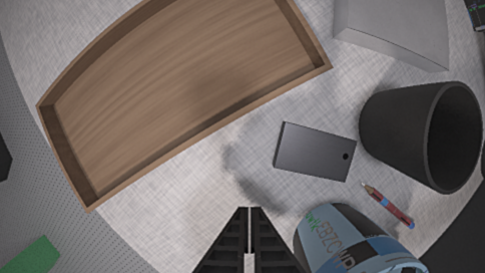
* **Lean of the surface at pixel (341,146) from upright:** 90°
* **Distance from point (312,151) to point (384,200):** 10.4 centimeters
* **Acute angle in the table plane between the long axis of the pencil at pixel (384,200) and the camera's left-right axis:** 34°
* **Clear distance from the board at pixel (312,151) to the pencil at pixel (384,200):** 2.4 centimeters
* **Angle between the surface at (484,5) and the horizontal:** 90°
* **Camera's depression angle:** 83°
